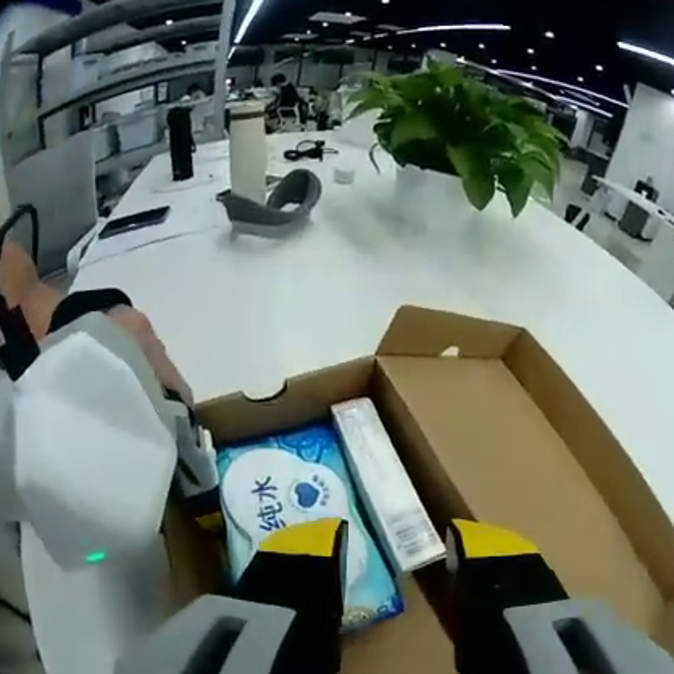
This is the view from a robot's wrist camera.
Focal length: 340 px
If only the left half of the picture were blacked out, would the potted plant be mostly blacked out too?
no
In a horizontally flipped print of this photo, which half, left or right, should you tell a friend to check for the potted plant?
left
